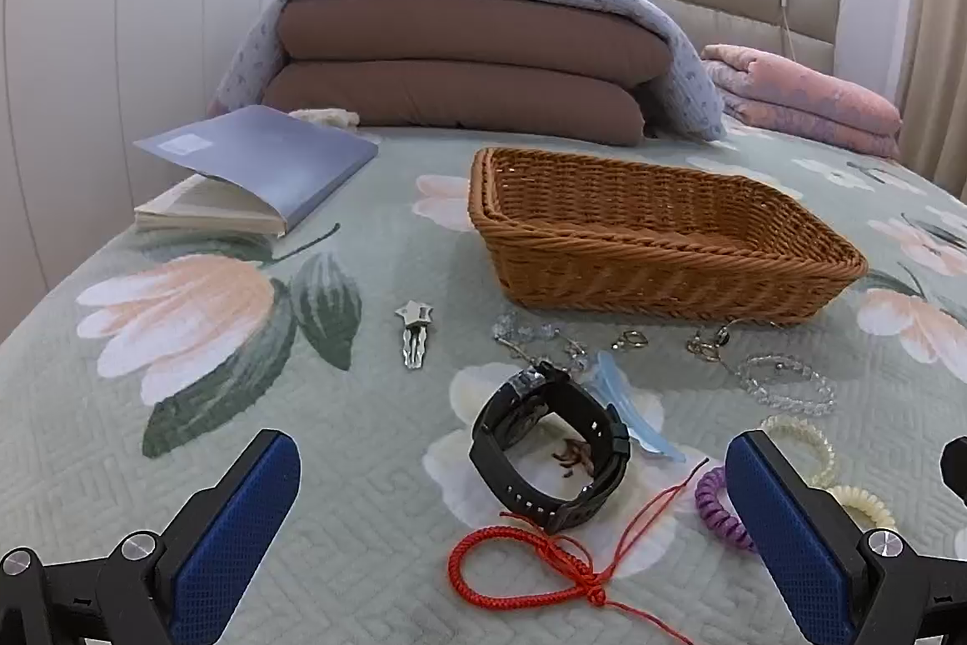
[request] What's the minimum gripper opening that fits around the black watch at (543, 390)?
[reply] Approximately 2.4 inches
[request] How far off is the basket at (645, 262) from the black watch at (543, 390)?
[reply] Approximately 4.3 inches
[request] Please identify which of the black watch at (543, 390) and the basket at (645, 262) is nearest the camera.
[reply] The black watch
